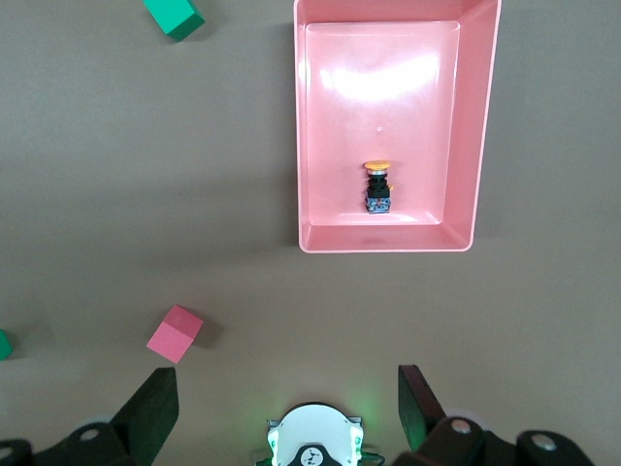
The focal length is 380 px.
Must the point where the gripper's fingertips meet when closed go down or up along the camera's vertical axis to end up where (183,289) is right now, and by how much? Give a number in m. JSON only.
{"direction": "down", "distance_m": 0.037}

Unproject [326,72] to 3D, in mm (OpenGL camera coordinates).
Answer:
(20, 238, -549)

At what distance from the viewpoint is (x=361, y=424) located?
743 millimetres

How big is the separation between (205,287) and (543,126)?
0.605 metres

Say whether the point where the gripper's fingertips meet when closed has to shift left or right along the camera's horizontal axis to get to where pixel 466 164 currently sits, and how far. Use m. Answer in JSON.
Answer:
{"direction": "right", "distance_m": 0.228}

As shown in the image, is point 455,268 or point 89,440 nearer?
point 89,440

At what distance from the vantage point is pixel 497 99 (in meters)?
0.556

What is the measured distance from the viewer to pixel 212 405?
734 mm

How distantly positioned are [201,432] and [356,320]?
0.401 m

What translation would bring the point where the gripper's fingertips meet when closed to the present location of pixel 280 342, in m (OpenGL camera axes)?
(-0.048, -0.138, -0.524)

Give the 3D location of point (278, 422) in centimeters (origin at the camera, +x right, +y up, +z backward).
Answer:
(-6.7, -37.6, -74.5)

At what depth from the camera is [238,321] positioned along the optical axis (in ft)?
2.218

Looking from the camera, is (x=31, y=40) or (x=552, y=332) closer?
(x=31, y=40)

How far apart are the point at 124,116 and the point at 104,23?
0.127 metres

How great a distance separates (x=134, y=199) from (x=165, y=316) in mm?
218

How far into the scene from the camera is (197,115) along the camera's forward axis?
569mm

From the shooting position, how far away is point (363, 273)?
644 millimetres

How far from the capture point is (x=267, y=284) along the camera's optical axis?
2.142 feet

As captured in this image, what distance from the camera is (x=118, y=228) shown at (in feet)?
2.051

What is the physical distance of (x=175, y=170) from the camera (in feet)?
1.950

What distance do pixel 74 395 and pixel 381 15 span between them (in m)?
0.863

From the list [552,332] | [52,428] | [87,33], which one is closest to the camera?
[87,33]

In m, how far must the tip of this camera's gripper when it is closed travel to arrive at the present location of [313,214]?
0.461

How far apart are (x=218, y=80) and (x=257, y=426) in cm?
64.5

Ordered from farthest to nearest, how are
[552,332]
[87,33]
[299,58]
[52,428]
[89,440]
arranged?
[52,428], [552,332], [87,33], [299,58], [89,440]

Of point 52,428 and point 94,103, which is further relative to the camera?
point 52,428

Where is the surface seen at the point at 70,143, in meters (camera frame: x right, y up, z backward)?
(-0.380, 0.143, -0.584)
